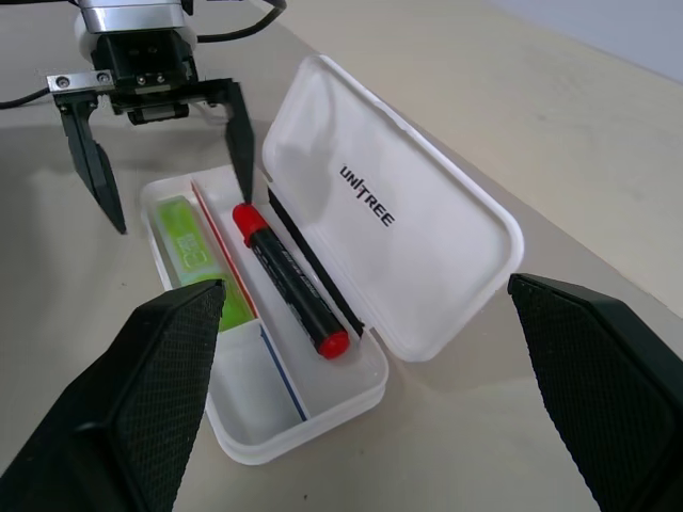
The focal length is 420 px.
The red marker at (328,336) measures 1.7cm across.
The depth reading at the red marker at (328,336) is 21.5cm.
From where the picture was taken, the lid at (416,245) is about 21.1cm away.
